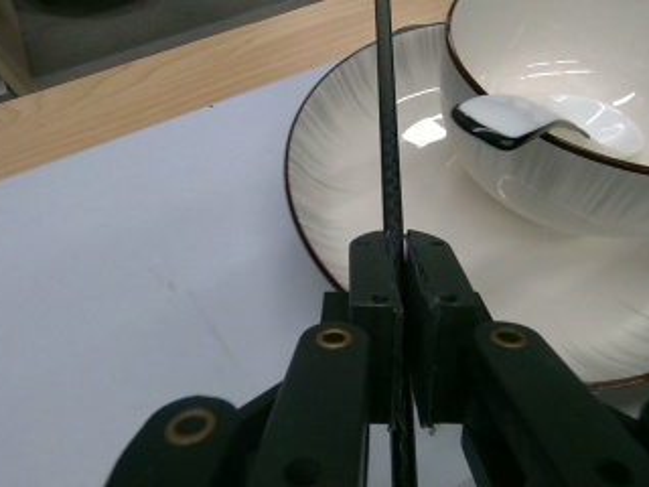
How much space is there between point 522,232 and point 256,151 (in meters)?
0.128

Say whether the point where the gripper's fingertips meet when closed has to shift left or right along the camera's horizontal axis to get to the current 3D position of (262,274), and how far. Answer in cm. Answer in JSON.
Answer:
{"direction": "left", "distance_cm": 4.2}

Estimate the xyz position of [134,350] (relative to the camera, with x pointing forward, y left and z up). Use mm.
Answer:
(167, 70, -40)

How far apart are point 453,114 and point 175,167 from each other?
15.7 centimetres

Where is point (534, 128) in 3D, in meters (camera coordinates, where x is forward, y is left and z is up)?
(0.093, -0.046, 0.025)

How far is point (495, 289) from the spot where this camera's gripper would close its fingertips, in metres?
0.067

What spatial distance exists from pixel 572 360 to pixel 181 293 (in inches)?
5.70

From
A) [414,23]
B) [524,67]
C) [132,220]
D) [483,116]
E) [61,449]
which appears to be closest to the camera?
[483,116]

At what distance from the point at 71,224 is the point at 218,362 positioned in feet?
0.323

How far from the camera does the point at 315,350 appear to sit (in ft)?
0.224

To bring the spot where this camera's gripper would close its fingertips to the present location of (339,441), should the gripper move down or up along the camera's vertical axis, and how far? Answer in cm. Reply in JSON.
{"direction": "down", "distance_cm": 1.7}

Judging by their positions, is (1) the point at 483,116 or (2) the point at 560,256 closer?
(1) the point at 483,116

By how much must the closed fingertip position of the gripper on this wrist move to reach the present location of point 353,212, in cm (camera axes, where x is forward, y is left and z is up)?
(7.0, 0.5, 1.9)

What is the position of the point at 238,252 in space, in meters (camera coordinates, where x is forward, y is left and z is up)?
(0.186, 0.036, -0.004)

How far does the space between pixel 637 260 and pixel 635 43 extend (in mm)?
87

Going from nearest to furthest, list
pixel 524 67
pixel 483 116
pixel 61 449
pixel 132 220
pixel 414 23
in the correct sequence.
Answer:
pixel 483 116, pixel 61 449, pixel 524 67, pixel 132 220, pixel 414 23

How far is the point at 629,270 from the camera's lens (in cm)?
15.8

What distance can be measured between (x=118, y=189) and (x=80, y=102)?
0.107 meters

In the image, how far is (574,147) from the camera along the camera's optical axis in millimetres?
109

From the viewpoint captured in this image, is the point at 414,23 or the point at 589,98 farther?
the point at 414,23

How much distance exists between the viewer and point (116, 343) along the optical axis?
169 mm

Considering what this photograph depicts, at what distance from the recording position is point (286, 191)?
0.160 metres

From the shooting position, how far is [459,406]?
76 mm

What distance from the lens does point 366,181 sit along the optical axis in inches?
7.51

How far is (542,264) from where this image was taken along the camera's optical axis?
0.163 m

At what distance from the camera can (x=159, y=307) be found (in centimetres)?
17.5
